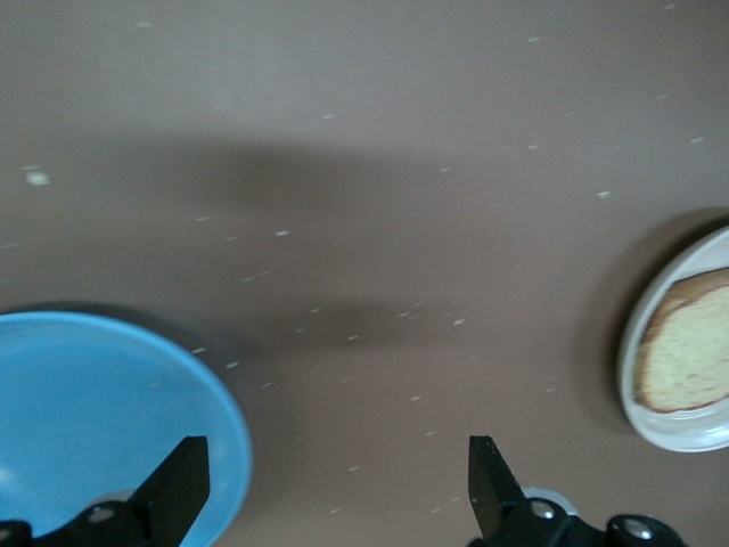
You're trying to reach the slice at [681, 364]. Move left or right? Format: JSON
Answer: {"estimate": "right"}
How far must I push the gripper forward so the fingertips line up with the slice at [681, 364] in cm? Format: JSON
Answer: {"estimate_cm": 16.8}
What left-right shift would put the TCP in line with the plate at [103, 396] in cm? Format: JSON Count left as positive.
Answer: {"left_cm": 14.8}
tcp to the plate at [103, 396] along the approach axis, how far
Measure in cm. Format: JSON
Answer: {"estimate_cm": 9.6}
